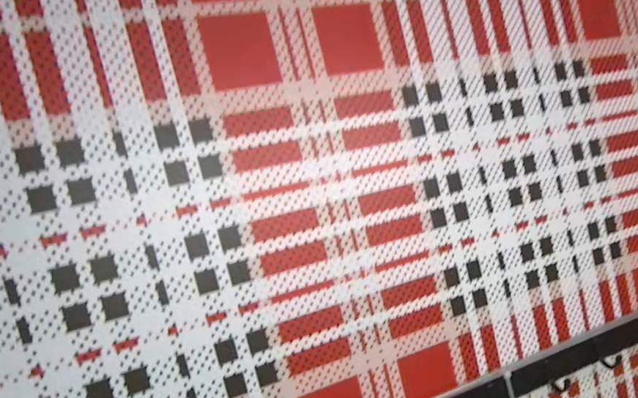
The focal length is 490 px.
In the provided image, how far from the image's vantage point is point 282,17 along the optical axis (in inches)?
22.25

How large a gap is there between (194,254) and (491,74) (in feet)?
1.297

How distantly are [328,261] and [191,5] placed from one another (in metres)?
0.270

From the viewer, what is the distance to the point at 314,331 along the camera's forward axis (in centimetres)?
53.3

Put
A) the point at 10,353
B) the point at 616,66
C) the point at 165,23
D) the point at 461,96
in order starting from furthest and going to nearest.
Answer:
the point at 616,66
the point at 461,96
the point at 165,23
the point at 10,353

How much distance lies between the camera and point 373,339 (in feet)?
1.780

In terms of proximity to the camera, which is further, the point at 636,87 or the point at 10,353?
the point at 636,87

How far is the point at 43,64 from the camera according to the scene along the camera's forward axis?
523 mm

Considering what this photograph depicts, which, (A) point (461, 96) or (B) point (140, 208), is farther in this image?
(A) point (461, 96)

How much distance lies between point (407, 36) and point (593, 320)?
418 millimetres

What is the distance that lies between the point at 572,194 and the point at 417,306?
260 millimetres

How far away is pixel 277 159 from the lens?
546 millimetres

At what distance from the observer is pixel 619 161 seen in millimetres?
626

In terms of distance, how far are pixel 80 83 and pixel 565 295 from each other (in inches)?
22.55

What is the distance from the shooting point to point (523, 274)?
58.3 cm

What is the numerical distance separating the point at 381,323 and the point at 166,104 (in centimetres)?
29.9

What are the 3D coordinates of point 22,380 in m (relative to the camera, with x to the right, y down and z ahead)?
(-0.250, 0.152, 0.487)

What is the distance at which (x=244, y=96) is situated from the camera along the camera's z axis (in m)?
0.549

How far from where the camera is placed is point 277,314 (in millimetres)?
528

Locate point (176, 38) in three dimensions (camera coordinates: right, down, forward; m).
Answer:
(-0.128, -0.141, 0.545)

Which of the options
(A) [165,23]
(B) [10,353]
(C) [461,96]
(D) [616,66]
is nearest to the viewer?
(B) [10,353]

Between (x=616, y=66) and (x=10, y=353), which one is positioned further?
(x=616, y=66)

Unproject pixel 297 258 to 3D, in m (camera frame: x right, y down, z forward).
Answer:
(-0.019, 0.061, 0.537)
